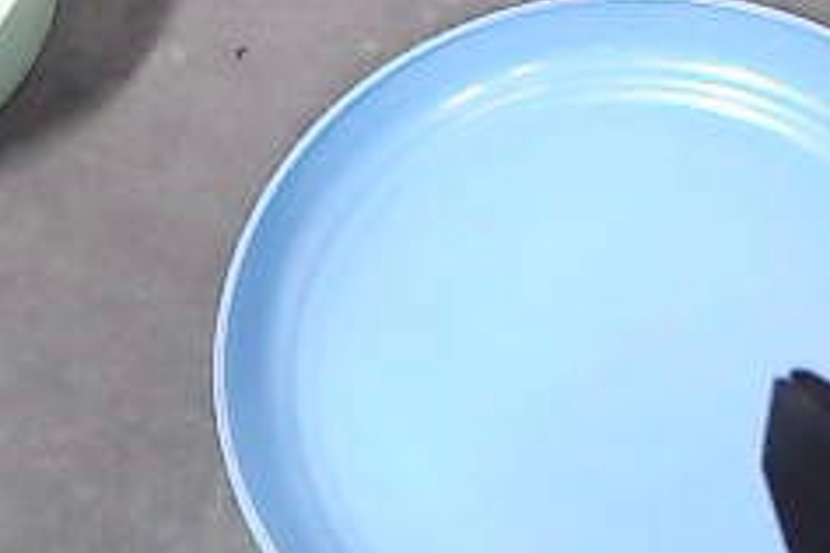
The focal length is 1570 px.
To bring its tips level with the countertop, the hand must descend 27.8 cm.
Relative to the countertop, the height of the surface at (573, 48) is 1.6 cm.
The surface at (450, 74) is 1.8 cm above the countertop.
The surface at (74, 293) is 0.0 cm above the countertop.
